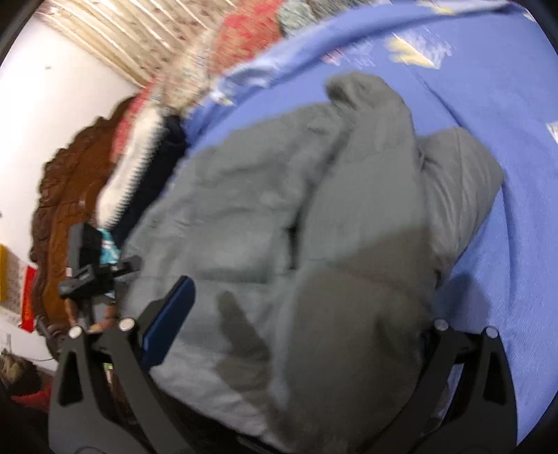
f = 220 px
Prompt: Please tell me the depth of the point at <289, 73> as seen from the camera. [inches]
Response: 14.7 in

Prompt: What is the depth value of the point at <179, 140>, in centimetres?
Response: 52.9 cm

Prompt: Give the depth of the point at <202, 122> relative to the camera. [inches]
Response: 20.5 in

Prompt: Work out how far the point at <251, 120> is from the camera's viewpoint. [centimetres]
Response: 38.3 cm

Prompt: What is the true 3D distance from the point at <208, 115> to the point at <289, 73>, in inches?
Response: 10.1 in

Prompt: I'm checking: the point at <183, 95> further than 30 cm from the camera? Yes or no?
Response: yes

